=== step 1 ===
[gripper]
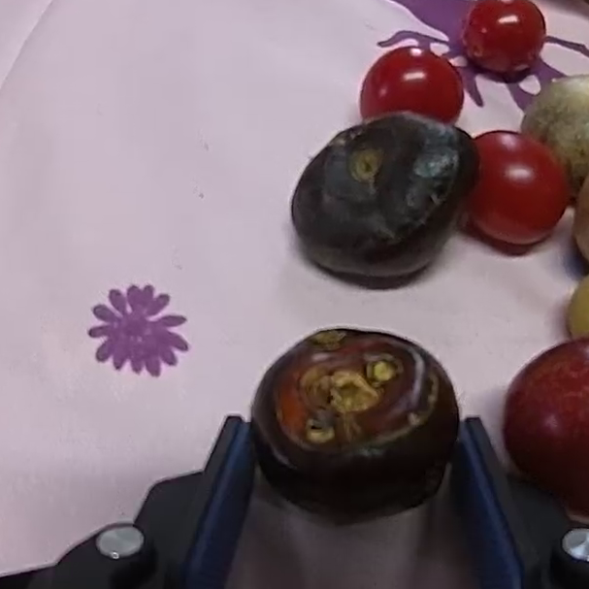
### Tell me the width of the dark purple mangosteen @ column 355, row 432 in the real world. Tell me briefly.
About 4.0 cm across.

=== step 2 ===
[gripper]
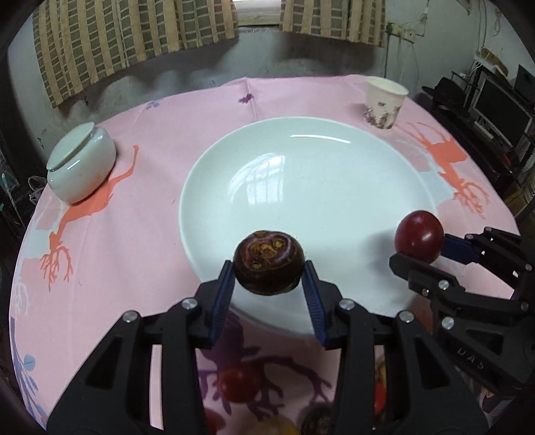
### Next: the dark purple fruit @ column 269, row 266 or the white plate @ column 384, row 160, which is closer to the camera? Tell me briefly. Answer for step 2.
the dark purple fruit

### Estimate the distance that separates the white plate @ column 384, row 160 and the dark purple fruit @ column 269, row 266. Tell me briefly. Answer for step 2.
About 20.9 cm apart.

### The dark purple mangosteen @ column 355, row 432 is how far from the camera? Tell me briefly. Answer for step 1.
Looks like 10.5 cm.

